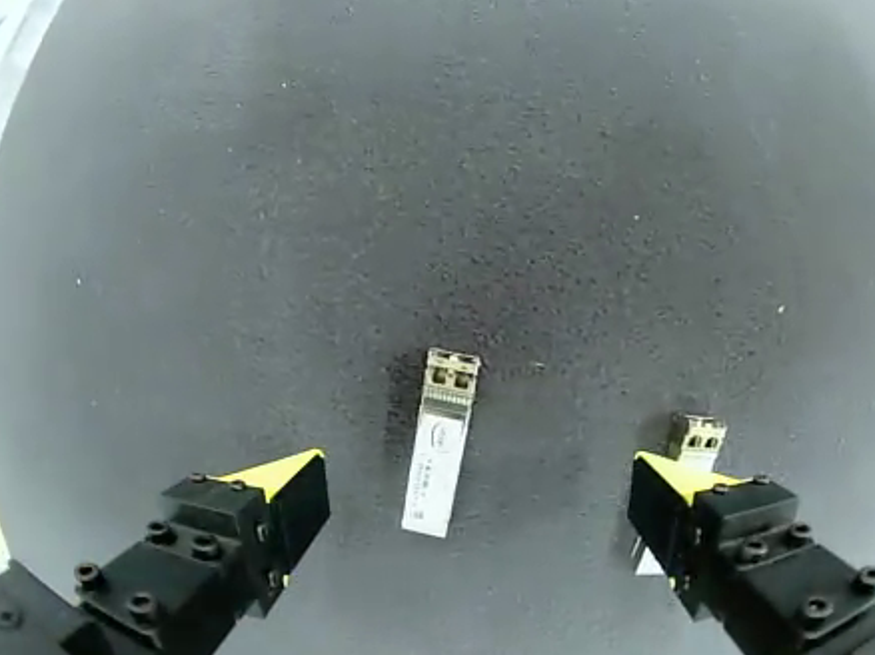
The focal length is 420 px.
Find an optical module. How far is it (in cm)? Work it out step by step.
Location: (440, 466)
Endpoints: (413, 438), (464, 447)
Apparent size = sqrt((464 - 413)**2 + (447 - 438)**2) = 52 px
Actual size ~ 1.5 cm
Distance from the camera = focal length * actual size / apparent size = 420 * 1.5 / 52 = 12.1 cm
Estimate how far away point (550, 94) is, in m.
0.122
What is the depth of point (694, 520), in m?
0.069
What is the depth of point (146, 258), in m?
0.126
